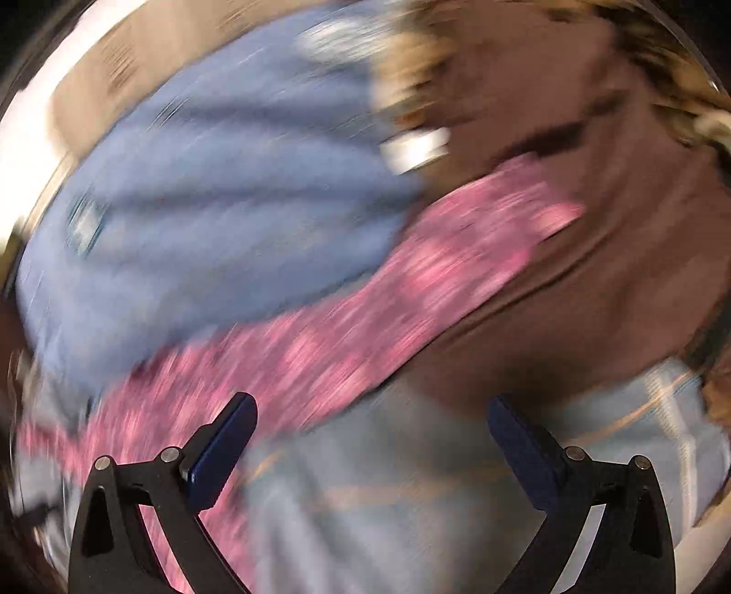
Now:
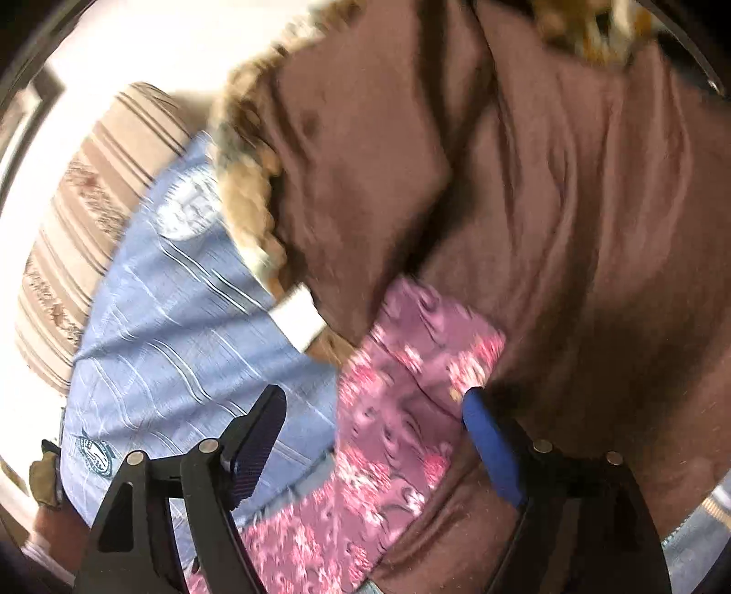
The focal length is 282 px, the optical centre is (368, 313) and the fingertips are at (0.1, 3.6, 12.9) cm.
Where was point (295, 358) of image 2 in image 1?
[384, 178]
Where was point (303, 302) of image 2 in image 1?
[420, 142]
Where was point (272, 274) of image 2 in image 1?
[410, 112]
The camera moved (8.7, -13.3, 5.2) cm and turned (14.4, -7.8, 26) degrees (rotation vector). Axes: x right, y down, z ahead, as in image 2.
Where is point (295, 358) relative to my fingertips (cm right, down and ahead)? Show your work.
In image 1: (384, 178)
Lens distortion: too large to triangulate
Depth by eye ≈ 32.6 cm
Right of the camera ≈ -8.8 cm
Down from the camera ≈ 5.4 cm
Offset = (right, down, depth) - fingertips = (-8.8, 5.4, 32.6) - (0.1, 3.6, 12.9) = (-8.9, 1.8, 19.7) cm
Between the fingers? no
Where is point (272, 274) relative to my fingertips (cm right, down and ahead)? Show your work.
In image 1: (410, 112)
Lens distortion: too large to triangulate
Depth by eye ≈ 29.6 cm
Right of the camera ≈ -10.6 cm
Down from the camera ≈ -4.2 cm
Offset = (right, down, depth) - fingertips = (-10.6, -4.2, 29.6) - (0.1, 3.6, 12.9) = (-10.7, -7.8, 16.7) cm
Between the fingers? no
